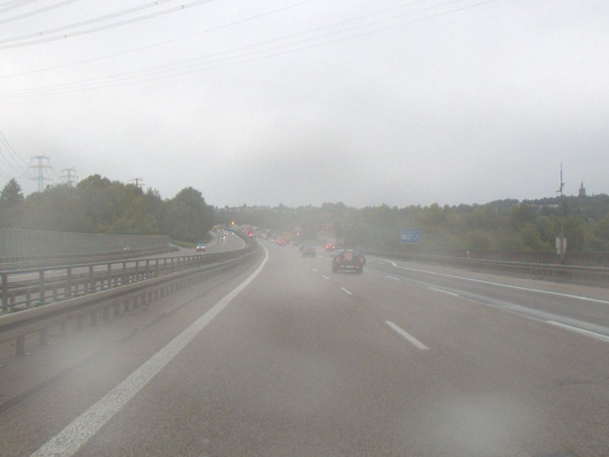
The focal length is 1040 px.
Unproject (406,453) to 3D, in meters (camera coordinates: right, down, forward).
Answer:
(0.77, 1.63, 7.86)

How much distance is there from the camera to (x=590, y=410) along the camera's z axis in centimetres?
999

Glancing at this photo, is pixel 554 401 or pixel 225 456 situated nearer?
pixel 225 456

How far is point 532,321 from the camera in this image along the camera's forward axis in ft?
73.6

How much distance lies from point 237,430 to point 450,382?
3.89 m

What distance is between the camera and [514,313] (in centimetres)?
2489

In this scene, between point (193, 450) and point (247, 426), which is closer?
point (193, 450)

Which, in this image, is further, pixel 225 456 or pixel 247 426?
pixel 247 426

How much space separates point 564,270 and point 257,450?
162ft

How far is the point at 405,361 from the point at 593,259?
40.7m

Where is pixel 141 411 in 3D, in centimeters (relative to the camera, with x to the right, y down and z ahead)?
(-155, 166, 984)

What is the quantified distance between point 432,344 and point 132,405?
24.4 feet

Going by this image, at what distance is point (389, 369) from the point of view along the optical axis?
13.2 metres

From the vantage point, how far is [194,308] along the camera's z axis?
2564 centimetres

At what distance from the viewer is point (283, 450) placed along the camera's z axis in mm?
7936

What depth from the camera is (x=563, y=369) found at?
13.6 m

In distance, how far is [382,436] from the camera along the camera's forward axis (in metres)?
8.60

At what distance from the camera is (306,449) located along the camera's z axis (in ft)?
26.1

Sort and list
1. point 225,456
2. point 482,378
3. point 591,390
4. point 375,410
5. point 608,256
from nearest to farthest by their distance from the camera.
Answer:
point 225,456
point 375,410
point 591,390
point 482,378
point 608,256

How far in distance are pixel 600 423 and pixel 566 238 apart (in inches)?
1950

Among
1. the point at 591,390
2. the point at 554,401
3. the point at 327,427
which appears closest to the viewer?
the point at 327,427

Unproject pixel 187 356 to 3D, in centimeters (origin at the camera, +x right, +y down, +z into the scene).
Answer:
(-165, 173, 1469)

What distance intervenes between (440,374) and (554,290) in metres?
26.4
